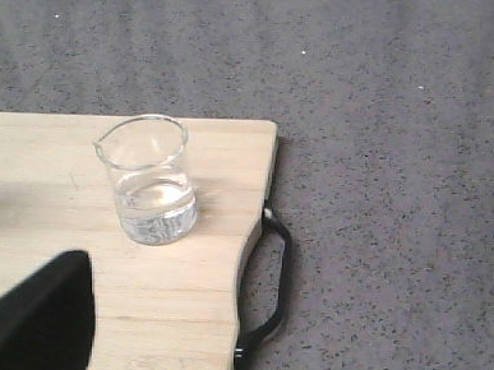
Under 40 cm from my fingertips to the black handle?

yes

